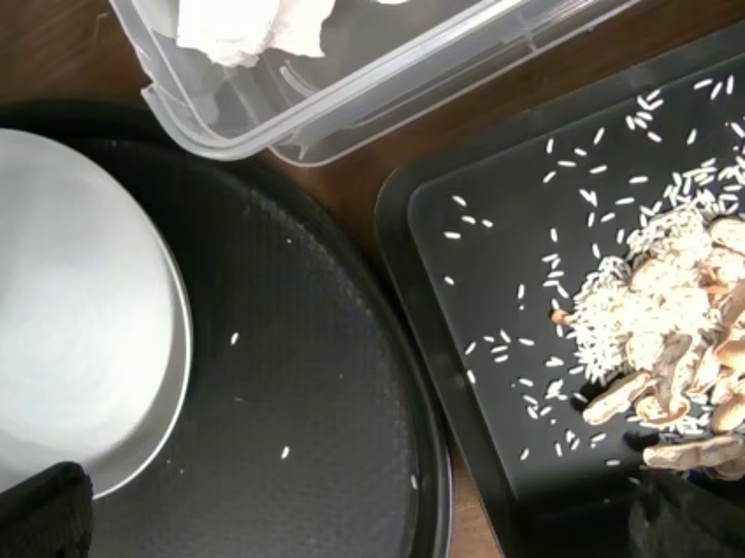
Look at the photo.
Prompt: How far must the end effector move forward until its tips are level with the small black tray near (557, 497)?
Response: Roughly 128 mm

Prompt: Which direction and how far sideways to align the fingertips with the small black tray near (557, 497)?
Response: Right by 92 mm

